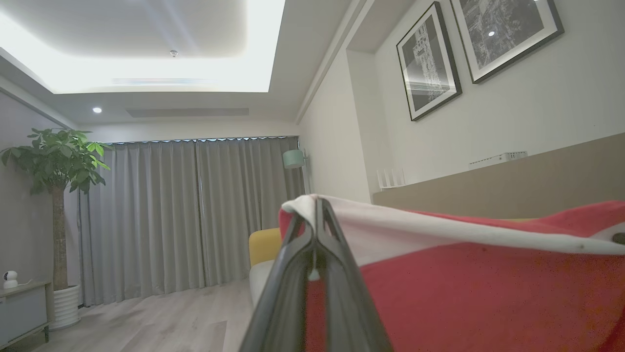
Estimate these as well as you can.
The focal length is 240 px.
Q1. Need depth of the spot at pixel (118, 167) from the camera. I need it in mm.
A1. 3131

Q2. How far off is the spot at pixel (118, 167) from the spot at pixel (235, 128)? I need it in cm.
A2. 163.9

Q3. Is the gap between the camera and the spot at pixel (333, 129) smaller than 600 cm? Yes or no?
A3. Yes.

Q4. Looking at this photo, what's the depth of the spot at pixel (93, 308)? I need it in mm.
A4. 2680

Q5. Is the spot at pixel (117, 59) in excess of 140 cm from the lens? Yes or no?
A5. Yes.

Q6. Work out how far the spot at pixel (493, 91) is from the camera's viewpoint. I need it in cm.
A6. 118.5

